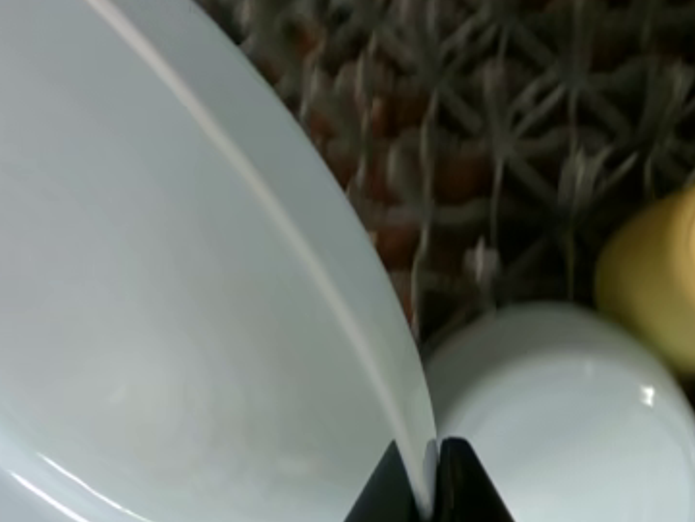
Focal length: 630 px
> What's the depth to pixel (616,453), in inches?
8 in.
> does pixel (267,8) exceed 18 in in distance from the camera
No.
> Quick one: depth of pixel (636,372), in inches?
8 in.
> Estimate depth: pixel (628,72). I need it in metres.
0.30 m.
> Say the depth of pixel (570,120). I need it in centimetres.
31 cm.
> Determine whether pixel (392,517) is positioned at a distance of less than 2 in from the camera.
No.
